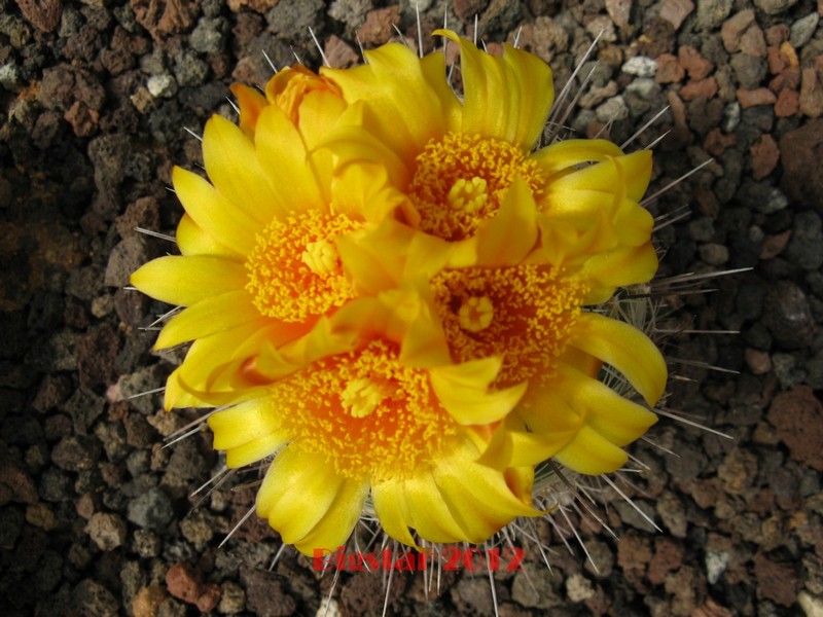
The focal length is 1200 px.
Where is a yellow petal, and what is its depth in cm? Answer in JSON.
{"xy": [401, 97], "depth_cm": 16.1}
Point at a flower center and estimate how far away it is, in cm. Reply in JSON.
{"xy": [364, 414], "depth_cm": 15.6}
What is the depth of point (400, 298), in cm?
14.5
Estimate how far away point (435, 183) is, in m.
0.16
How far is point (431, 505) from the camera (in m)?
0.17
